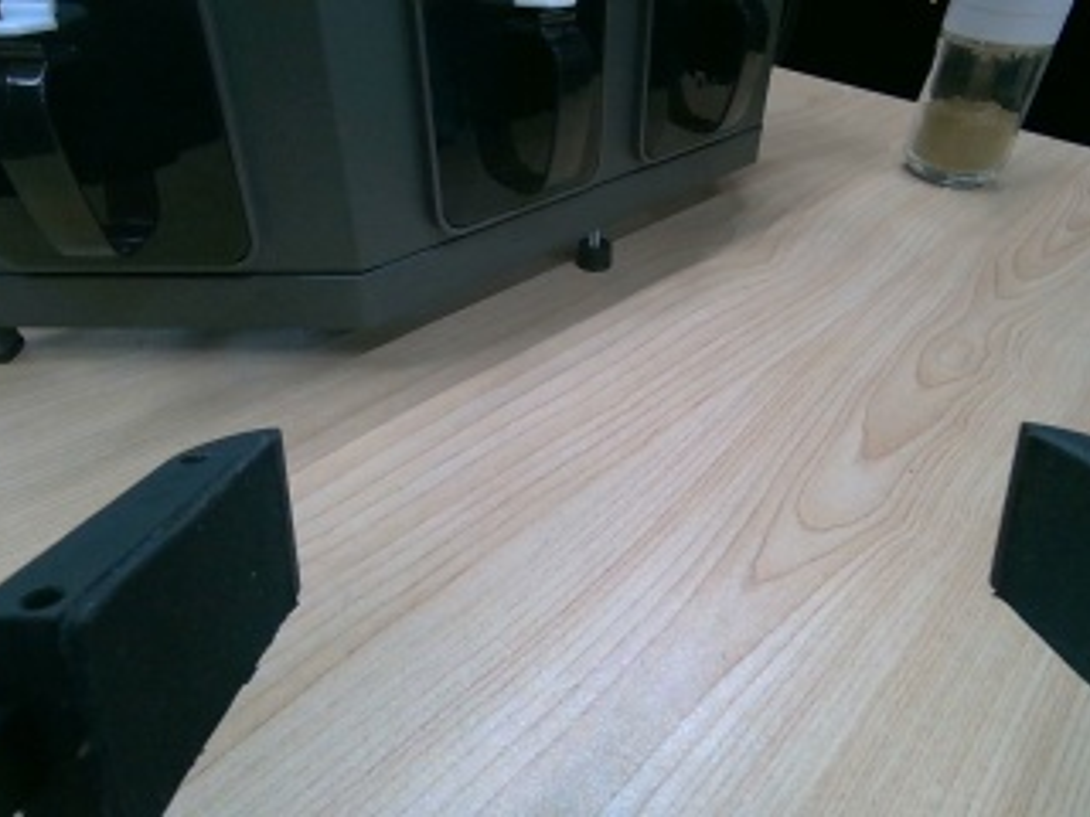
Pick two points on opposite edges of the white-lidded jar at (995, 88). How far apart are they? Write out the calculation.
Actual span ≈ 5.8 cm
Edges: (935, 69), (1029, 100)
Span in pixels = sqrt((1029 - 935)^2 + (100 - 69)^2) = 99 px
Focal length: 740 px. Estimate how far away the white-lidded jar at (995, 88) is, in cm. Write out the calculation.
Distance = focal length * actual span / span in pixels = 740 * 5.8 / 99 = 43.4 cm
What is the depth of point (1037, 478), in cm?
8.8
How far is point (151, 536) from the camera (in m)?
0.068
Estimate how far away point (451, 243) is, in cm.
28.8
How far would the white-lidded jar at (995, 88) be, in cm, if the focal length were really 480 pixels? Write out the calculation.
Distance = focal length * actual span / span in pixels = 480 * 5.8 / 99 = 28.1 cm
